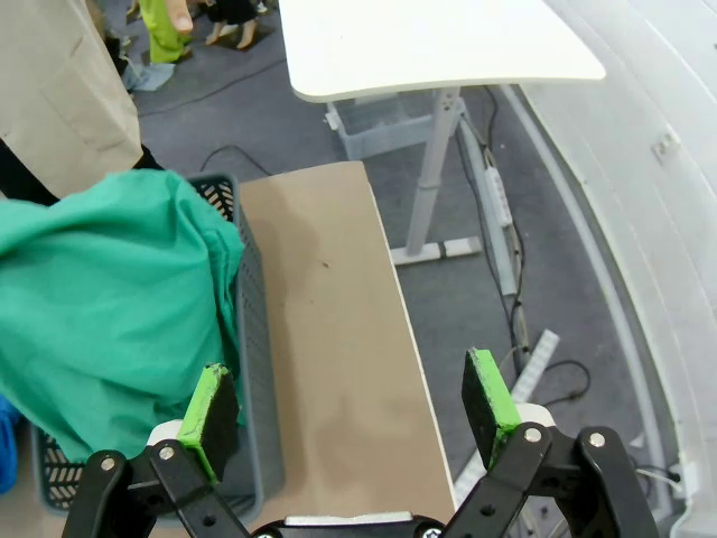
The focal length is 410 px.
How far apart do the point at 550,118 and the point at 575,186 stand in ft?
1.096

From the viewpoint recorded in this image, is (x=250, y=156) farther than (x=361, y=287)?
Yes

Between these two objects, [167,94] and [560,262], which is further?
[167,94]

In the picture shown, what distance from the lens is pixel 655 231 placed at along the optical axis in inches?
43.50

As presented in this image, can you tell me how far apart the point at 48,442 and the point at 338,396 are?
295mm

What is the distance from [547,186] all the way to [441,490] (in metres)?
1.541

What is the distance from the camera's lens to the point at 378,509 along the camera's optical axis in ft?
1.152

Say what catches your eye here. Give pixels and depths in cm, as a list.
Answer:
- basket [254,371]: 31.2 cm

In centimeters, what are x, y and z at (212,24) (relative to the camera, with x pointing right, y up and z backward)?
(-94.3, 161.9, -215.9)

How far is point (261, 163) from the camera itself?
1.657 meters

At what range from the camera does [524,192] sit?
1.569 m

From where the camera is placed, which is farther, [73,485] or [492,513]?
[73,485]

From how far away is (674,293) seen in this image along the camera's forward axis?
105.6cm

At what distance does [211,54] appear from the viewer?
6.583 ft

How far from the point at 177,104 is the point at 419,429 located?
2.034 meters

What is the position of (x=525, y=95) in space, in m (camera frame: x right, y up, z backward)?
(0.802, 0.869, -1.728)

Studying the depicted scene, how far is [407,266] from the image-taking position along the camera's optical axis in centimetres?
146.3

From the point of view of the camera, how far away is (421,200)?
1104 millimetres
